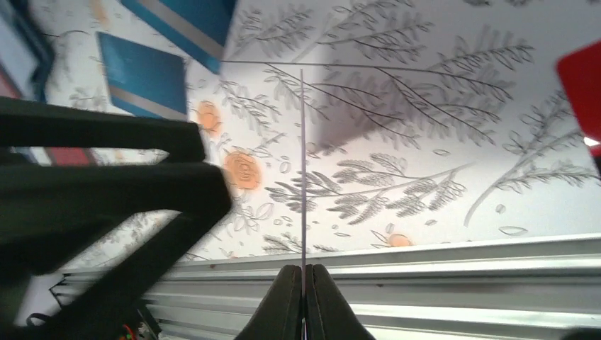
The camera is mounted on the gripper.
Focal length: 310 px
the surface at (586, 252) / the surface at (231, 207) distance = 138 mm
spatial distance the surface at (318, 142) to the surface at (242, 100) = 51 mm
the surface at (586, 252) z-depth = 119 mm
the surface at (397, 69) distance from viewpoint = 125 mm
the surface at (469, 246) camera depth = 141 mm
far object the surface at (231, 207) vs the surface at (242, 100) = the surface at (242, 100)
